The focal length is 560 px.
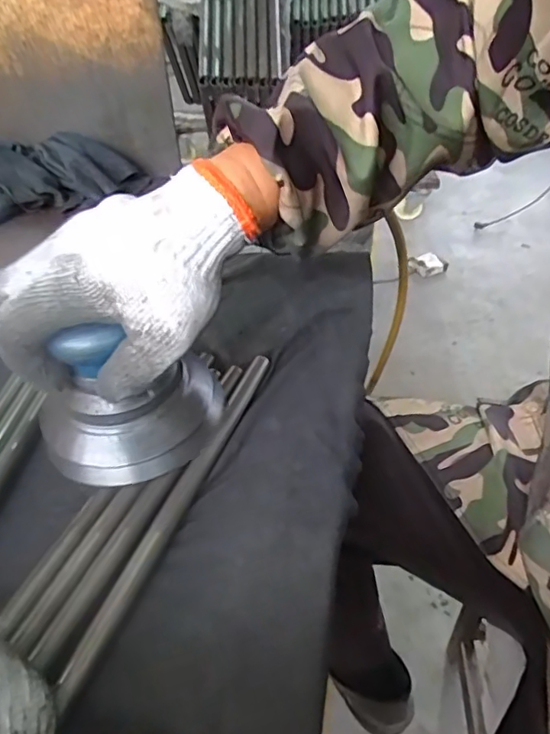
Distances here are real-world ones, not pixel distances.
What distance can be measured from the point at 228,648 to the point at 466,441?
28.0 centimetres

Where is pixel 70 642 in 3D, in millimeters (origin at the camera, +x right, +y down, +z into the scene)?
(-102, 138, 271)

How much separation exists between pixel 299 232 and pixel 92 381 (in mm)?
147

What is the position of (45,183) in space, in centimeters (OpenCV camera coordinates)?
(-24.9, -19.8, 60.1)

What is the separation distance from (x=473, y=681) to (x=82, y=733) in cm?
70.6

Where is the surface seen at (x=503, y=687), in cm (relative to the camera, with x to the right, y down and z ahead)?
(23.9, 33.7, 58.6)

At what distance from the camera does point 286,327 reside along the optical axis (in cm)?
45.3

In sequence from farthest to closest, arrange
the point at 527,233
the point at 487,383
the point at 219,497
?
the point at 527,233 → the point at 487,383 → the point at 219,497

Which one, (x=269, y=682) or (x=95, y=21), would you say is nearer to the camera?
(x=269, y=682)

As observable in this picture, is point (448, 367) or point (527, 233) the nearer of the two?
point (448, 367)

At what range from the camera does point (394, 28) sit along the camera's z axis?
0.326m

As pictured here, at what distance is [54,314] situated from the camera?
0.280 m

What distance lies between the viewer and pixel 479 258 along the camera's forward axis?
172.0cm

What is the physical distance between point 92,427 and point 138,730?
0.160 meters

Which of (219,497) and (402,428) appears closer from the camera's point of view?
(219,497)

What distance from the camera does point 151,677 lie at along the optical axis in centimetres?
26.3

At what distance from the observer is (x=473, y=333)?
148.8cm

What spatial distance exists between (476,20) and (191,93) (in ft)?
5.628

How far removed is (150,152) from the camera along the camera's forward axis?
0.642m

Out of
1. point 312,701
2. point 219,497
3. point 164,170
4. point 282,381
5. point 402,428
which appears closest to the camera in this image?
point 312,701

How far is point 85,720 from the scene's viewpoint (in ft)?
0.808

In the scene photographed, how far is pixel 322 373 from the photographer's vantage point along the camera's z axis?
41.3 centimetres

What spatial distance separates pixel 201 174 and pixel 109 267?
7.4 cm
